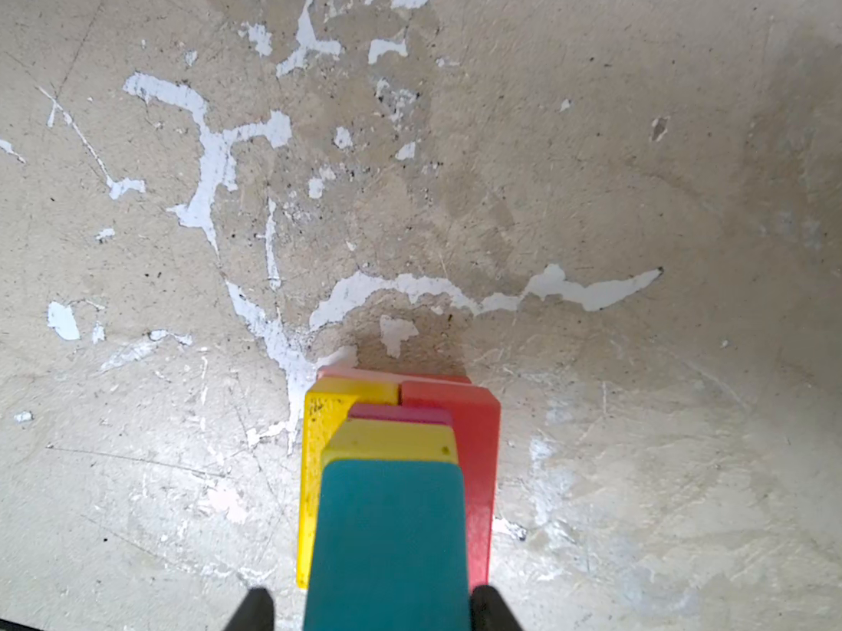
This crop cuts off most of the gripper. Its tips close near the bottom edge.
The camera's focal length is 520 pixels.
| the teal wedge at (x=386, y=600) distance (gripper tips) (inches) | 0.3 |
